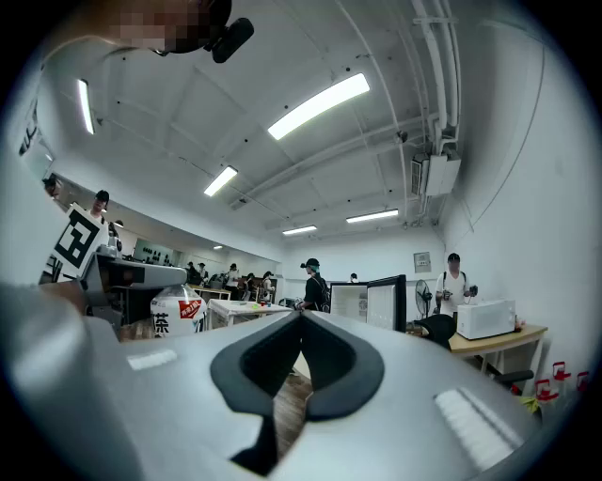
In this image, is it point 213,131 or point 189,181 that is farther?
point 189,181

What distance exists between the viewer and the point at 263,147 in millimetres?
2440

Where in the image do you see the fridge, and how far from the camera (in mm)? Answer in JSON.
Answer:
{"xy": [361, 302], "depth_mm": 1097}

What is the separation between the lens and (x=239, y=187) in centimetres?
346.8

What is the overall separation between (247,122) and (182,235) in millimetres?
6053

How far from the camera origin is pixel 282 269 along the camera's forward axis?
579.5 cm

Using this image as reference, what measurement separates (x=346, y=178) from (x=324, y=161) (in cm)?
66.6

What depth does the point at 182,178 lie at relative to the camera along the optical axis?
3.045m

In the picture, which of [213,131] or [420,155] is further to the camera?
[213,131]

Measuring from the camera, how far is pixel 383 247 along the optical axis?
4.044m

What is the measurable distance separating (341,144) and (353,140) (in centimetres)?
19.7

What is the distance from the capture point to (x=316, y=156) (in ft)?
7.711

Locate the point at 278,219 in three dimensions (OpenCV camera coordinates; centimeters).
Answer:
(-80.0, -72.3, 493.7)

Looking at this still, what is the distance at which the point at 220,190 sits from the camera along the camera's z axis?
3538 millimetres

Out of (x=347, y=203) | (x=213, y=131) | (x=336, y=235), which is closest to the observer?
(x=213, y=131)

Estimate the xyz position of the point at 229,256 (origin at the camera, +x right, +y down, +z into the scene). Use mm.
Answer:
(-3331, 746, 6095)

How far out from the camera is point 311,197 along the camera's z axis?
3.679 metres

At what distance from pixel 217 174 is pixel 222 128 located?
4.104 feet
